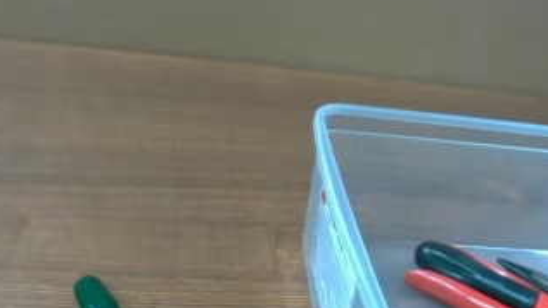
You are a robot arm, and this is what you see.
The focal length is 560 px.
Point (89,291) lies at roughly 30 centimeters from the camera.
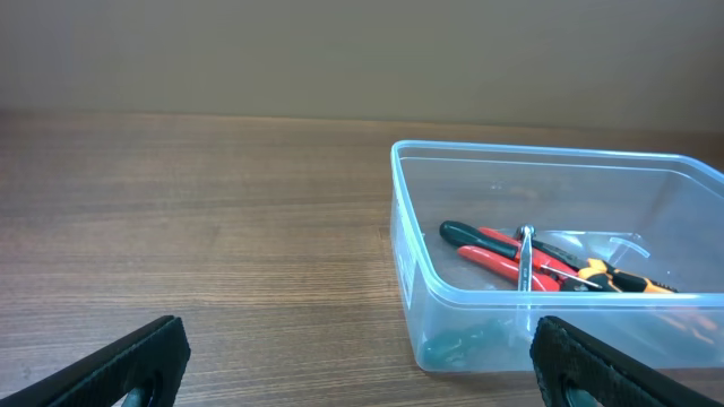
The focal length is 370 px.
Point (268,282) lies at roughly 32 centimeters from the camera.
